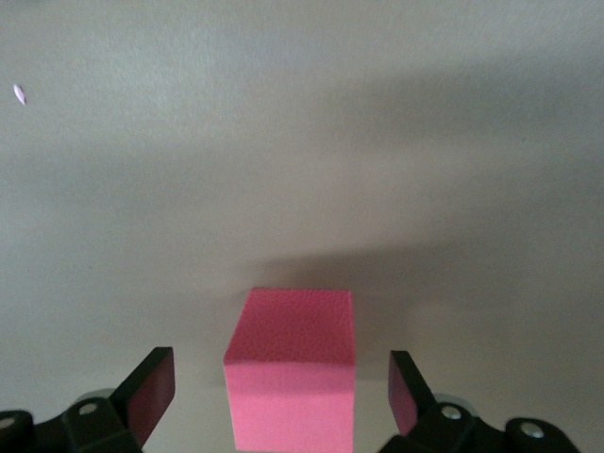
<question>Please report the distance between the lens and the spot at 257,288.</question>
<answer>21.9 cm</answer>
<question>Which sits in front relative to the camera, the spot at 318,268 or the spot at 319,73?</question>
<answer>The spot at 319,73</answer>
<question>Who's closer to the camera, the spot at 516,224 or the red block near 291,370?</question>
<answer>The red block near 291,370</answer>
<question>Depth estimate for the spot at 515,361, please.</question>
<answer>22.3 cm</answer>
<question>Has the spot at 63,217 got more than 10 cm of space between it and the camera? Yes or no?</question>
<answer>Yes</answer>
